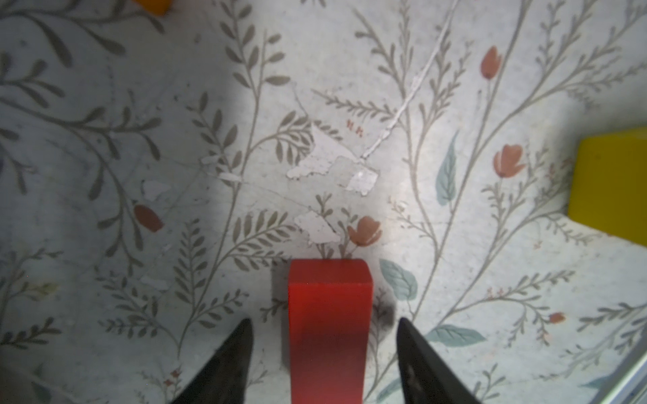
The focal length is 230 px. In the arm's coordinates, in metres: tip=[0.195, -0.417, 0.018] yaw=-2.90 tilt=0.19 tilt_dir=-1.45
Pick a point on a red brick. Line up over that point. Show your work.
Red brick: pixel (329, 325)
Where the gripper would land: (322, 333)
Gap right in the image ~ 0.002 m
Gap up in the image ~ 0.013 m
Image right, in the arm's axes = (cos(yaw), sin(yaw)) = (cos(-2.90), sin(-2.90)) = (-0.971, -0.239)
Image up, in the arm's axes = (-sin(yaw), cos(yaw)) = (0.239, -0.971)
Move = gap right * image right + gap up * image up = 0.002 * (-0.971, -0.239) + 0.013 * (0.239, -0.971) = (0.001, -0.013) m
Goal = tip + move = (0.195, -0.417) + (0.001, -0.013) = (0.196, -0.430) m
Distance to move = sqrt(0.001**2 + (-0.013)**2) = 0.013 m
Already lined up (within 0.02 m)? 0.013 < 0.02, so yes
